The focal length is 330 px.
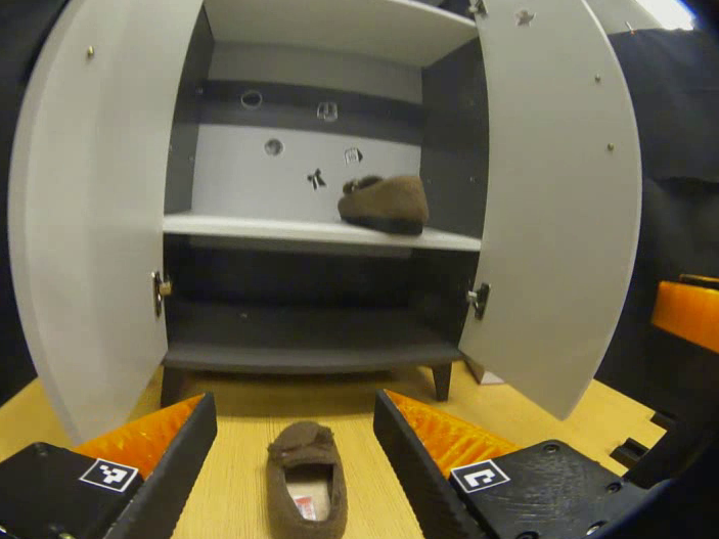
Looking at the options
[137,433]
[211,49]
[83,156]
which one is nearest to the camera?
[137,433]

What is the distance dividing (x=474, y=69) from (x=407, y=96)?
8.97 inches

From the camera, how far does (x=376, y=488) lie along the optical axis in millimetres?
333

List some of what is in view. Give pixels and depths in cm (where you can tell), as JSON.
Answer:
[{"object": "cabinet", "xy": [321, 14], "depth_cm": 43.3}, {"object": "bench", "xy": [228, 536]}]

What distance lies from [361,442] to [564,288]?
0.365 m

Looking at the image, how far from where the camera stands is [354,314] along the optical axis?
0.642 metres

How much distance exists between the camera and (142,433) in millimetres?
89

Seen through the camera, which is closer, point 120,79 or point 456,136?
point 120,79

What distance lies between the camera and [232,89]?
0.557 meters

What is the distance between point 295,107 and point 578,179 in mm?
566

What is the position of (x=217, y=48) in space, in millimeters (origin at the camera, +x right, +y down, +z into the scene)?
(-290, -557, 513)

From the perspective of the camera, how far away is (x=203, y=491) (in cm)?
26.0

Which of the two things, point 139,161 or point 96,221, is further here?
point 139,161

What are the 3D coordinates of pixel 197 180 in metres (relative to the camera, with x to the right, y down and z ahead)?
(-0.333, -0.211, 0.597)

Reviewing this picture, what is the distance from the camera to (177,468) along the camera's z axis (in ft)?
0.261

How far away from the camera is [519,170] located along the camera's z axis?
1.354ft

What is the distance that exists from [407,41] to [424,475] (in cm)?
75.2

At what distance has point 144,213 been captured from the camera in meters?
0.295
